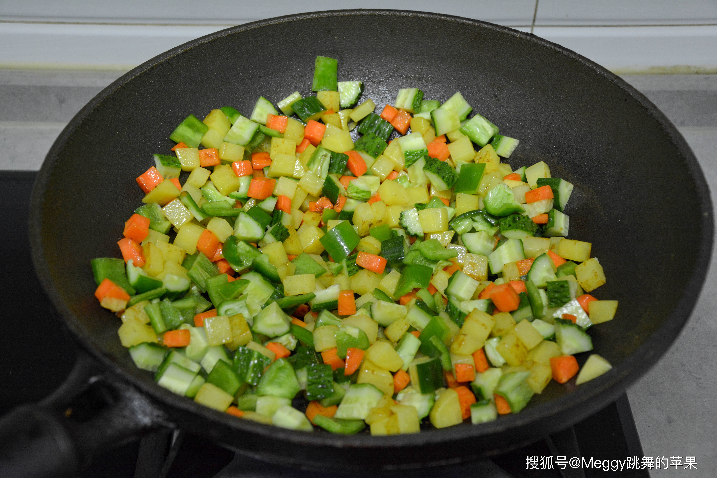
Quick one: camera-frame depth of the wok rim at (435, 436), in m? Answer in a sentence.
From the lens, the wok rim at (435, 436) is about 0.288 m away.
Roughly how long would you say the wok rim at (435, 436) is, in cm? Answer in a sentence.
The span of the wok rim at (435, 436) along its longest direction is 31.0 cm.
